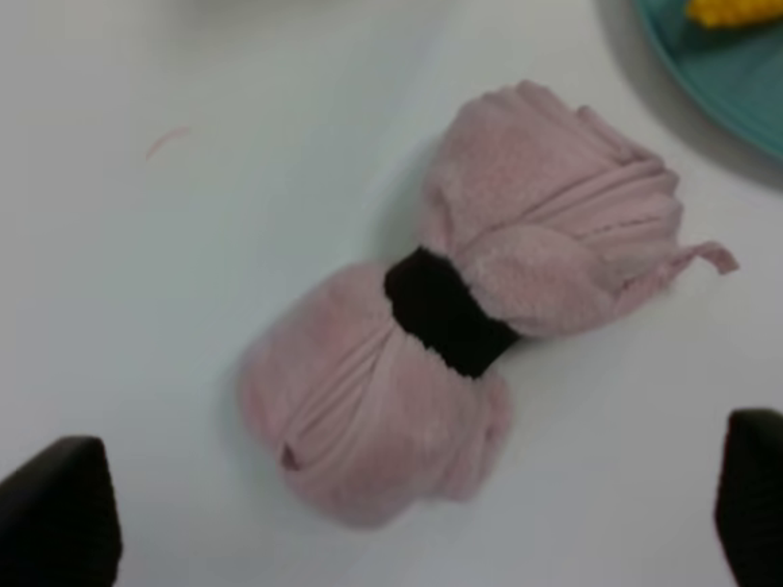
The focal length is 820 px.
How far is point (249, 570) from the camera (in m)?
0.42
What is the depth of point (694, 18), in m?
0.31
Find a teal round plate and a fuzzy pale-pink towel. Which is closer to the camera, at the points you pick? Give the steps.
Teal round plate: pixel (735, 70), depth ≈ 34.0 cm
Fuzzy pale-pink towel: pixel (375, 401), depth ≈ 30.9 cm
Comparison: 30.9 < 34.0
Answer: fuzzy pale-pink towel
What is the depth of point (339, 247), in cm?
39.5
